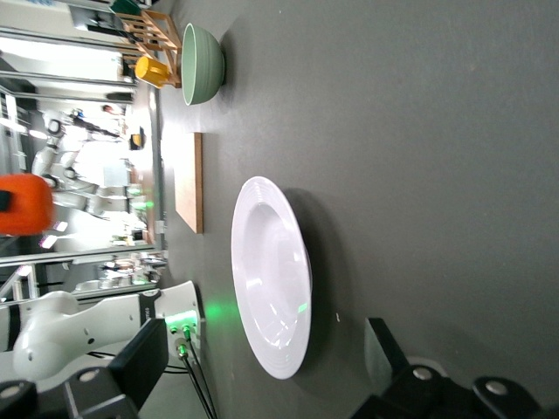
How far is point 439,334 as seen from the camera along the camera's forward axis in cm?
20.5

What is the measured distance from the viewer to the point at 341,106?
11.19 inches

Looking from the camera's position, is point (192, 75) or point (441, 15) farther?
point (192, 75)

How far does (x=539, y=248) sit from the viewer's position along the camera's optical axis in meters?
0.154

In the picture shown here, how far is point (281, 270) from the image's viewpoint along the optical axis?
15.11 inches

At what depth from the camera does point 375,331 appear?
5.27 inches

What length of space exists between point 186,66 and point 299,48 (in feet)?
1.168

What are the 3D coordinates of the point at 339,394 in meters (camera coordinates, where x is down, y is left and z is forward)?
(0.167, -0.052, 0.306)

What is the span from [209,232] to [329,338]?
0.476 meters

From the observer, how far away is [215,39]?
0.557 meters

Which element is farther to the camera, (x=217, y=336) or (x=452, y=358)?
(x=217, y=336)

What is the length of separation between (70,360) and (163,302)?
227 mm

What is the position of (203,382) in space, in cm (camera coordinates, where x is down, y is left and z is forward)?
(41.7, 18.9, 81.3)

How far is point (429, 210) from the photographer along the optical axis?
0.685ft

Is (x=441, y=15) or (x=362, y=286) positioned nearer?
(x=441, y=15)

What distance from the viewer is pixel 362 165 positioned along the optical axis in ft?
0.866

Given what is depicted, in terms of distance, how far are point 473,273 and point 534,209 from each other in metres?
0.047

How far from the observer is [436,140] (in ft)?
0.663

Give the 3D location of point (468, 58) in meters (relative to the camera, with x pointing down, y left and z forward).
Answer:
(-0.083, -0.101, 0.181)

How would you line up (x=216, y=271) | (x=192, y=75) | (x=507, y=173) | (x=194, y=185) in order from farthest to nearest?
(x=194, y=185), (x=216, y=271), (x=192, y=75), (x=507, y=173)

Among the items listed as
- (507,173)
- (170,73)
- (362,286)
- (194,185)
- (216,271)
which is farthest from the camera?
(170,73)

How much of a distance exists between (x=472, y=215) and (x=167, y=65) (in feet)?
3.358
